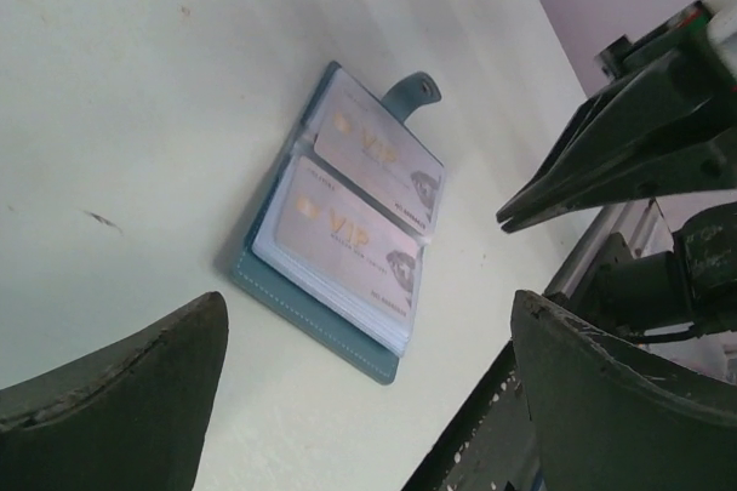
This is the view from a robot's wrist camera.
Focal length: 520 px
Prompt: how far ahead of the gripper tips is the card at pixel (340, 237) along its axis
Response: 8.0 centimeters in the pointing direction.

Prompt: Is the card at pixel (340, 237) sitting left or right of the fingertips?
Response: Confirmed: left.

